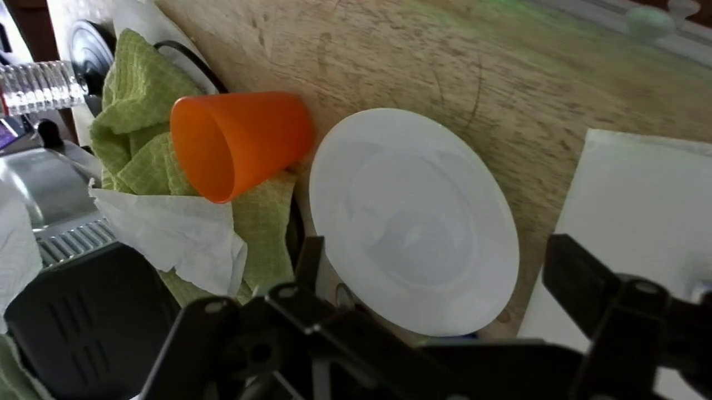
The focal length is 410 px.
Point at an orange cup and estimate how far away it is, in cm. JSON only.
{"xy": [245, 141], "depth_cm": 26.5}
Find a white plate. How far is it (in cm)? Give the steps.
Pixel: (411, 222)
Opposite edges: (354, 113), (473, 331)
Size in pixels = sqrt((473 - 354)^2 + (331 - 113)^2) = 248 px
True size ≈ 16.8 cm
Depth = focal length * true size / size in pixels = 410 * 16.8 / 248 = 27.8 cm
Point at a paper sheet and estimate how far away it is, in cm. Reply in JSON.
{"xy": [639, 211], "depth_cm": 19.8}
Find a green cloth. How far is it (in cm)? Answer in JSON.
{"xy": [136, 94], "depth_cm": 38.9}
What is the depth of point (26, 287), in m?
0.375
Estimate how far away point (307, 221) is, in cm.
37.5
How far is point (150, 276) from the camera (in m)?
0.466
